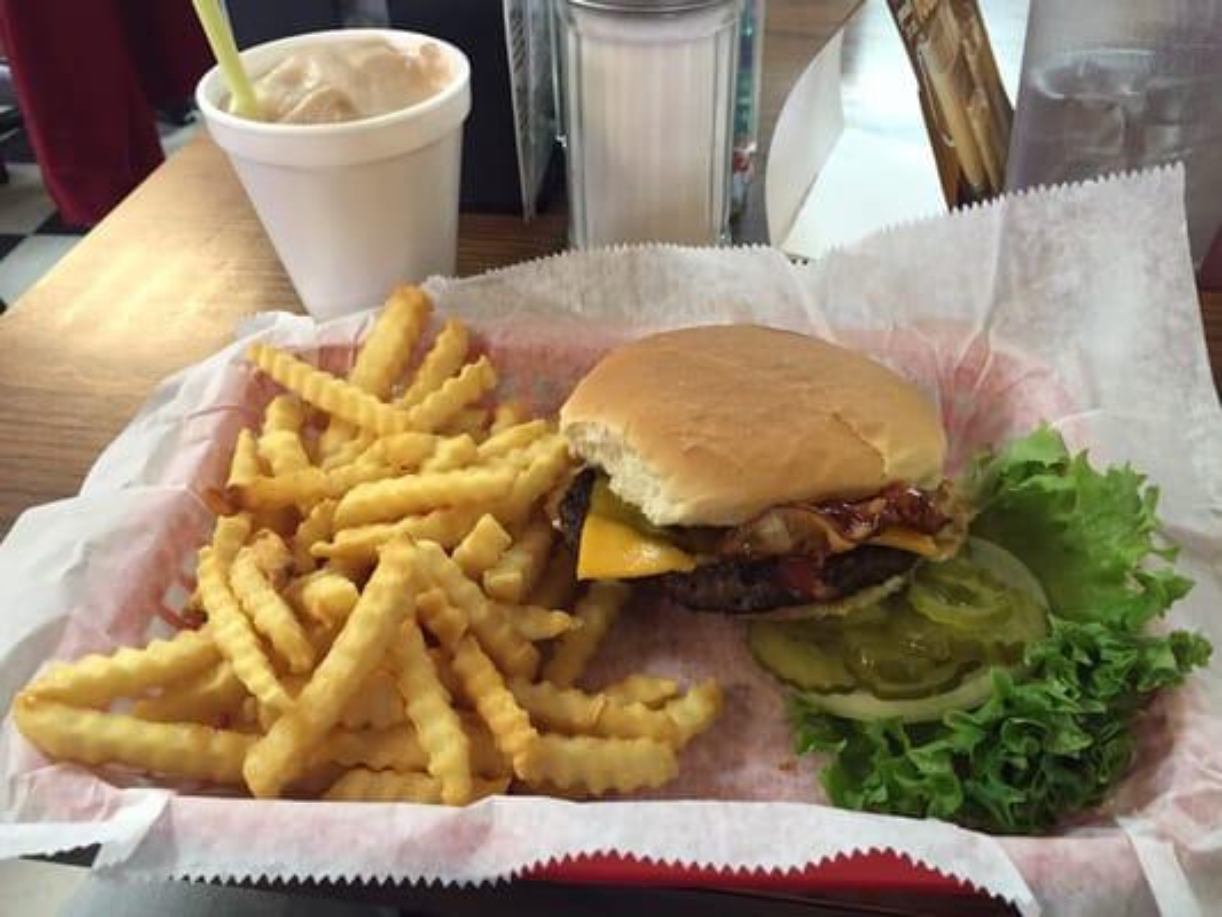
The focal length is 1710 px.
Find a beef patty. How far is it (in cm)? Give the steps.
Position in the image: (755, 569)
Edges: (567, 537), (906, 569)
Size in pixels = √((906 - 567)² + (569 - 537)²) = 341 px
Actual size ≈ 9.3 cm
Depth = focal length × actual size / size in pixels = 1710 × 9.3 / 341 = 46.6 cm
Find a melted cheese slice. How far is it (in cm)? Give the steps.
Position in the image: (661, 553)
Edges: (583, 539), (936, 544)
Size in pixels = √((936 - 583)² + (544 - 539)²) = 353 px
Actual size ≈ 9.7 cm
Depth = focal length × actual size / size in pixels = 1710 × 9.7 / 353 = 47.0 cm
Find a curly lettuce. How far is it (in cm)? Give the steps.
Position in the image: (1058, 675)
Edges: (938, 817), (1145, 482)
Size in pixels = √((1145 - 938)² + (817 - 482)²) = 394 px
Actual size ≈ 10.1 cm
Depth = focal length × actual size / size in pixels = 1710 × 10.1 / 394 = 43.8 cm
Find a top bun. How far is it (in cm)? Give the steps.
Position in the image: (748, 422)
Edges: (560, 418), (941, 427)
Size in pixels = √((941 - 560)² + (427 - 418)²) = 381 px
Actual size ≈ 10.7 cm
Depth = focal length × actual size / size in pixels = 1710 × 10.7 / 381 = 48.0 cm
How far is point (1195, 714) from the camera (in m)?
0.425
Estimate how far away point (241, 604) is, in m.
0.437
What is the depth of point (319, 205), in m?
0.543
